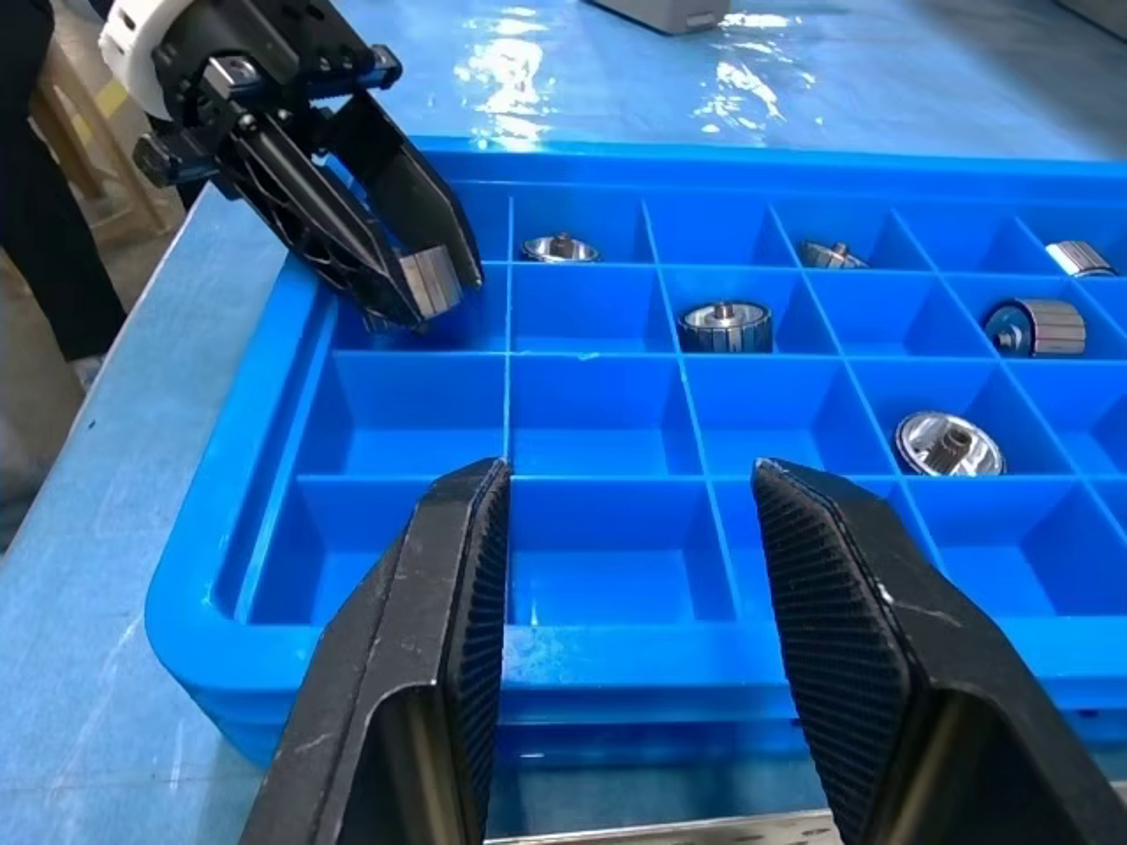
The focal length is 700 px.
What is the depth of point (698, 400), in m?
0.22
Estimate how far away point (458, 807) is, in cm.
6.5
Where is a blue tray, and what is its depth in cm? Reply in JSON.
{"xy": [640, 634], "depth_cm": 12.2}
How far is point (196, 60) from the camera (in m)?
0.19
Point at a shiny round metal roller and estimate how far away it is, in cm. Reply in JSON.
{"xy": [722, 326], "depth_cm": 22.9}
